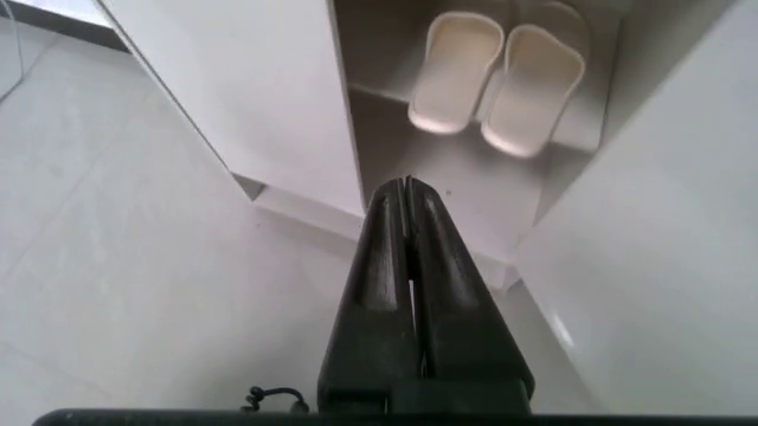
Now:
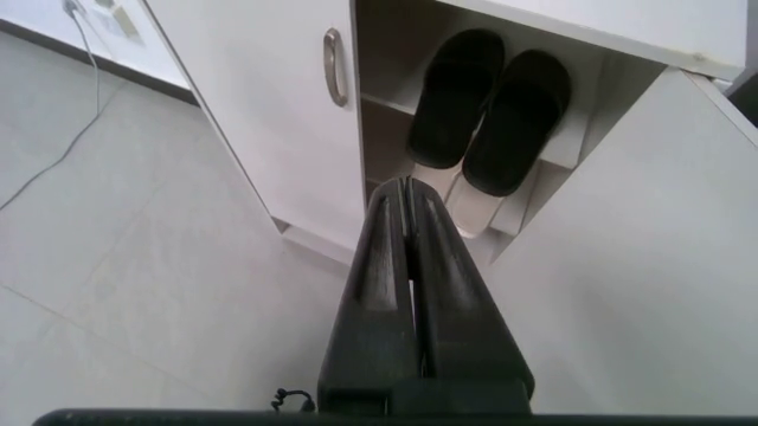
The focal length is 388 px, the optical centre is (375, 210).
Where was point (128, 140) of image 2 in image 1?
[62, 105]
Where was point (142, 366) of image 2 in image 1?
[77, 382]
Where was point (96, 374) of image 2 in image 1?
[16, 398]
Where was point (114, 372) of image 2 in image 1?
[40, 393]
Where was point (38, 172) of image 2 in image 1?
out of view
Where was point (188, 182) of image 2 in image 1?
[135, 149]
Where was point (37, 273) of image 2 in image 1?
out of view
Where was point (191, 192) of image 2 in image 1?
[138, 160]
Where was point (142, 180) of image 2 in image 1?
[79, 151]
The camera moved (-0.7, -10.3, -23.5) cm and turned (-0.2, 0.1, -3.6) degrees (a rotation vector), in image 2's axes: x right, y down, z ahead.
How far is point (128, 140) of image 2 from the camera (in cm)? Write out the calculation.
Same point in image 1: (62, 105)
Lens distortion: small
Corrected for the turn = (62, 105) rotated by (0.2, -0.1, 3.6) degrees = (68, 84)
Disparity in x = 68 − 128 = -60 px
Pixels from centre = 68 − 375 = -307 px
Depth = (focal length × move right − pixels from centre × move ahead) / disparity = (388 × (-0.7) − (-307) × (-23.5)) / (-60) = (-271.6 − 7214.5) / (-60) = -7486.1 / (-60) = 124.8 cm
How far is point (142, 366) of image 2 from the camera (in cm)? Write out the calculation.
Same point in image 1: (77, 382)
Lens distortion: small
Corrected for the turn = (77, 382) rotated by (0.2, -0.1, 3.6) degrees = (66, 362)
Disparity in x = 66 − 142 = -76 px
Pixels from centre = 66 − 375 = -309 px
Depth = (focal length × move right − pixels from centre × move ahead) / disparity = (388 × (-0.7) − (-309) × (-23.5)) / (-76) = (-271.6 − 7261.5) / (-76) = -7533.1 / (-76) = 99.1 cm
